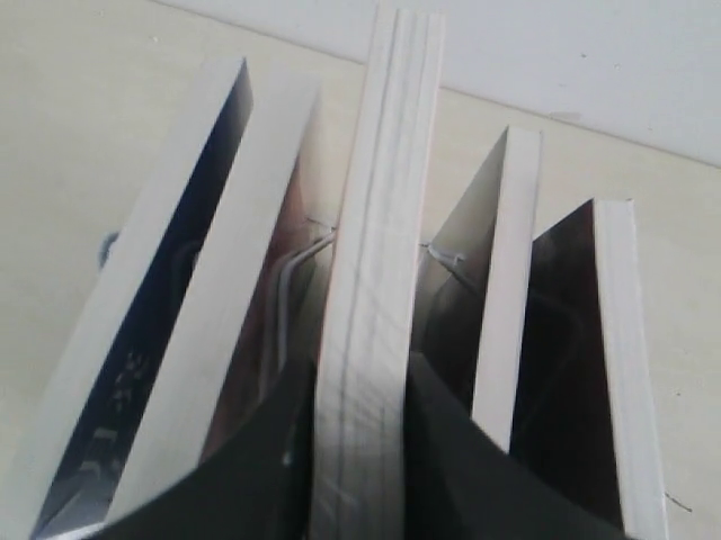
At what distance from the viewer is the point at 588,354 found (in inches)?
6.00

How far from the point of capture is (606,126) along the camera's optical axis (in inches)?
15.93

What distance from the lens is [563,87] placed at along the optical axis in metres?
0.384

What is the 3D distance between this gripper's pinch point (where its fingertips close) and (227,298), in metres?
0.047

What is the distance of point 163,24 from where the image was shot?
437 mm

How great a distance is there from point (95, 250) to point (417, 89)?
313 millimetres

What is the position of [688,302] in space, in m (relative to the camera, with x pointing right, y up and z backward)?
(0.217, -0.037, -0.368)

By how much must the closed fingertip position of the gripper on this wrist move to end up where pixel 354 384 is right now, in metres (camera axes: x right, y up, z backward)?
(0.000, 0.008, 0.024)

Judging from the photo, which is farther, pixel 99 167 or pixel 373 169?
pixel 99 167

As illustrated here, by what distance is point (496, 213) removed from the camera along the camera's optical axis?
0.530 ft

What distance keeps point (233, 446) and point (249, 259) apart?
0.077 metres

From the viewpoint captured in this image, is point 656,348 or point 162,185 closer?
point 162,185

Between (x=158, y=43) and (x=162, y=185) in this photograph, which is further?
(x=158, y=43)

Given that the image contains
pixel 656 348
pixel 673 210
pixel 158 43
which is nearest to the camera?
pixel 656 348

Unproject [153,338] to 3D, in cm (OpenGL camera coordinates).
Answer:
(-6.0, -2.7, -16.3)

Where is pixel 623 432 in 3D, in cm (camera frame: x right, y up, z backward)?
(6.4, -4.5, -13.5)

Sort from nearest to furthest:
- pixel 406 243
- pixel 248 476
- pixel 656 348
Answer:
pixel 248 476 < pixel 406 243 < pixel 656 348

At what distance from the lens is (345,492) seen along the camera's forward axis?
8.9 cm

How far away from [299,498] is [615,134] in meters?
0.409

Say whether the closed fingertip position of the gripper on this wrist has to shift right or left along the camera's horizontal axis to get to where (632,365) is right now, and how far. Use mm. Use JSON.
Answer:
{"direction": "right", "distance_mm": 69}

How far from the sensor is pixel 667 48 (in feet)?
1.079

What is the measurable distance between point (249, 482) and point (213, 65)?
0.141 m

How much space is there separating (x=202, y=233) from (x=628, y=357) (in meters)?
0.124

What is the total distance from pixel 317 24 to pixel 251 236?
30.0 cm

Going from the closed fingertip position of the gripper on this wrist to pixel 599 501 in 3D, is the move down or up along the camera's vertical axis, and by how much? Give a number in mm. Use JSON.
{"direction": "down", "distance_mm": 32}

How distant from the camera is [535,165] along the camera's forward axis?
166mm

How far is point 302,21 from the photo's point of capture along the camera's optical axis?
411mm
